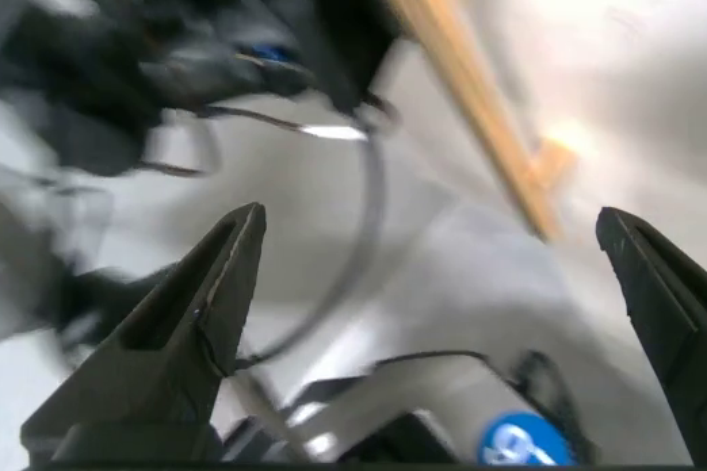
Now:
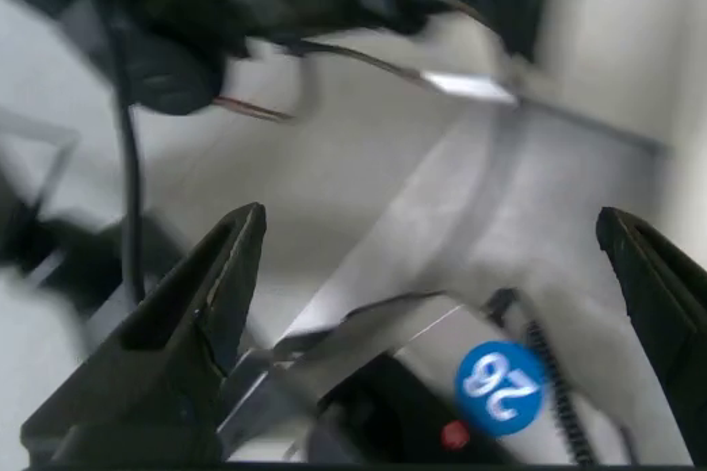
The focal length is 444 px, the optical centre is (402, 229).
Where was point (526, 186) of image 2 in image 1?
[497, 300]
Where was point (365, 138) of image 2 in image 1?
[326, 251]
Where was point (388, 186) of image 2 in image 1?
[358, 289]
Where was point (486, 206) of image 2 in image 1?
[456, 318]
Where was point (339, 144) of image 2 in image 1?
[298, 260]
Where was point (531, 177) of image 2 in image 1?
[503, 291]
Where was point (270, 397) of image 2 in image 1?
out of view
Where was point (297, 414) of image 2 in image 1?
out of view
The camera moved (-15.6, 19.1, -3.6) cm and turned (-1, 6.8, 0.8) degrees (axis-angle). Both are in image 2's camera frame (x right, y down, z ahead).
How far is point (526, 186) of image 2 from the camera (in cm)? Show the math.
Match in image 1: (497, 300)
Lens distortion: small
Without the rotation = (497, 300) rotated by (1, -6.8, -0.8) degrees = (444, 290)
Disparity in y = 290 - 186 = 104 px
Pixels from centre = 290 - 229 = 61 px
Depth = (focal length · move down - pixels from centre · move ahead) / disparity = (444 · 19.1 - 61 · (-3.6)) / 104 = (8480.4 - (-219.6)) / 104 = 8700 / 104 = 83.7 cm
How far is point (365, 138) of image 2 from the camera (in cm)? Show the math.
Match in image 1: (326, 251)
Lens distortion: small
Without the rotation = (326, 251) rotated by (1, -6.8, -0.8) degrees = (271, 245)
Disparity in y = 245 - 138 = 107 px
Pixels from centre = 245 - 229 = 16 px
Depth = (focal length · move down - pixels from centre · move ahead) / disparity = (444 · 19.1 - 16 · (-3.6)) / 107 = (8480.4 - (-57.6)) / 107 = 8538 / 107 = 79.8 cm
